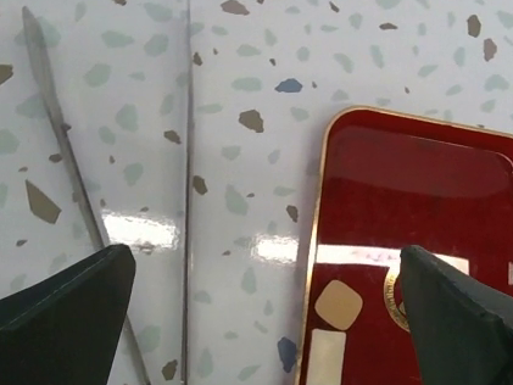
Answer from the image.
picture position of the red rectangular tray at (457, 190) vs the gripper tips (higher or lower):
Higher
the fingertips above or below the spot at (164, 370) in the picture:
Above
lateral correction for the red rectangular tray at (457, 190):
Right
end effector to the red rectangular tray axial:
5.6 in
